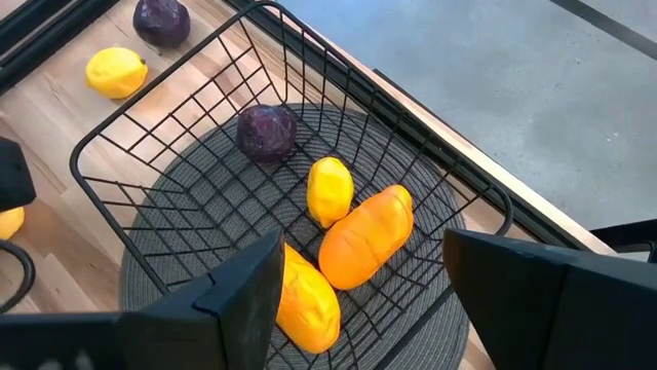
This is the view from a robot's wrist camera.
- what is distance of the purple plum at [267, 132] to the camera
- Around 0.340 metres.
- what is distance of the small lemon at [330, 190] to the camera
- Around 0.322 metres.
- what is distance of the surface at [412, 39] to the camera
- Around 1.457 metres.
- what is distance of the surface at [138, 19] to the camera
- Around 0.399 metres.
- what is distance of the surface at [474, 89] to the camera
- Around 1.365 metres.
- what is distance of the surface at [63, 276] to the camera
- Around 0.361 metres.
